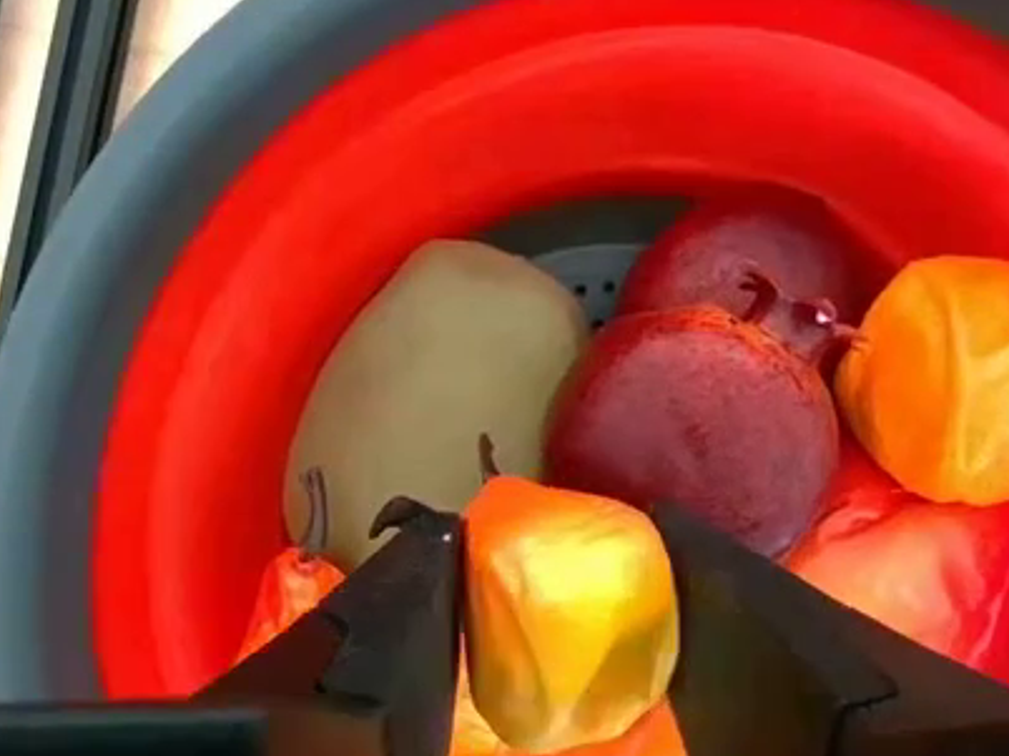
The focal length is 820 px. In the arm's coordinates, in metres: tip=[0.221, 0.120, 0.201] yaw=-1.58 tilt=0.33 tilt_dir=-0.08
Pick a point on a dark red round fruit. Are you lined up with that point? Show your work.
Dark red round fruit: pixel (696, 418)
Going straight down, the gripper lands at: (550, 532)
Error right in the image: about 0.021 m
Error up in the image: about 0.015 m
Image right, in the arm's axes = (cos(yaw), sin(yaw)) = (cos(-1.58), sin(-1.58)) = (-0.009, -1.000)
Image up, in the arm's axes = (-sin(yaw), cos(yaw)) = (1.000, -0.009)
Move = error right * image right + error up * image up = 0.021 * (-0.009, -1.000) + 0.015 * (1.000, -0.009) = (0.015, -0.021) m
Target = tip + move = (0.221, 0.120) + (0.015, -0.021) = (0.236, 0.099) m
Length of the move = sqrt(0.015^2 + (-0.021)^2) = 0.026 m
Lined up (within 0.02 m)? 0.026 >= 0.02, so no
